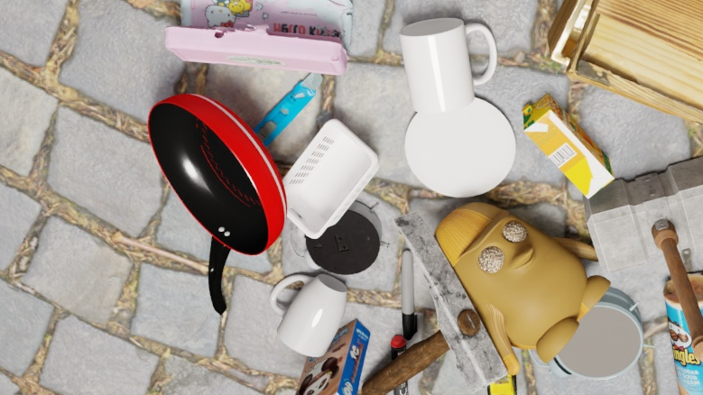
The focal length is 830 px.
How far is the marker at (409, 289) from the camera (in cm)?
109.9
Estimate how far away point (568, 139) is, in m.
0.956
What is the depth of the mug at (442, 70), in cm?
94.5
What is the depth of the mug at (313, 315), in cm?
108.8
